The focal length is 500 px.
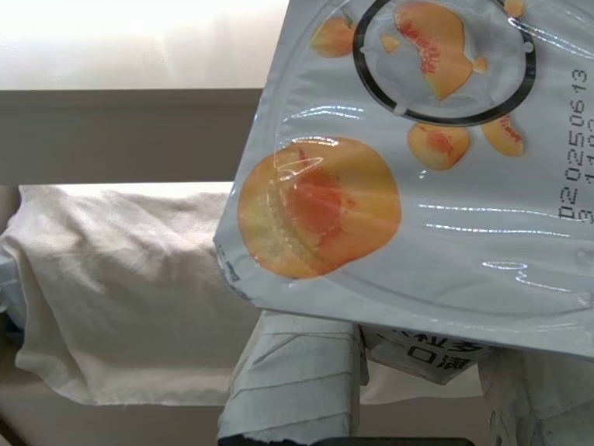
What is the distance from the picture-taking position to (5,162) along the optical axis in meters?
0.52

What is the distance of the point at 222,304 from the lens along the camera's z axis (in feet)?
2.56

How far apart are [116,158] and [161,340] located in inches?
15.89

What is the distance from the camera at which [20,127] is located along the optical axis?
489 mm

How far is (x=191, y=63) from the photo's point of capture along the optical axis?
488 mm

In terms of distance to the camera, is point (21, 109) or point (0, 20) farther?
point (0, 20)

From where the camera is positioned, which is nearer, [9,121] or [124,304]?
[9,121]

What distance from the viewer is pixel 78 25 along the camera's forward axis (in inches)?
22.96

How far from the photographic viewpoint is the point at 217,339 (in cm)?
80.7

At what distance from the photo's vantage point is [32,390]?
2.727 ft

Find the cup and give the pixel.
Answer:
(445,156)

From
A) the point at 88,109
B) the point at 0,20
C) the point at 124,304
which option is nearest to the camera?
the point at 88,109

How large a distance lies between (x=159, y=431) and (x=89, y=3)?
2.146 ft

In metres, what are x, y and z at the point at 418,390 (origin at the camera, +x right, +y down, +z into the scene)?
(0.186, 0.255, 0.744)

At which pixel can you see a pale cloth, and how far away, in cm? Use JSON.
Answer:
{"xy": [119, 287], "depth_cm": 80.2}

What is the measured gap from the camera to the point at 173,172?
51.1 cm

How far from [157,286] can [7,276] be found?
21.0 cm

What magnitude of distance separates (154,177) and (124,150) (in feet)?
0.12

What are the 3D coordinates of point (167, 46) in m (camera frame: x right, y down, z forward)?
(-0.127, -0.177, 0.525)
